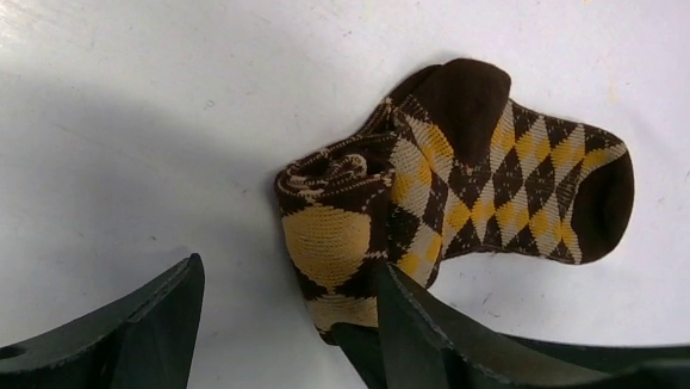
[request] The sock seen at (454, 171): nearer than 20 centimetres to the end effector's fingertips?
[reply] yep
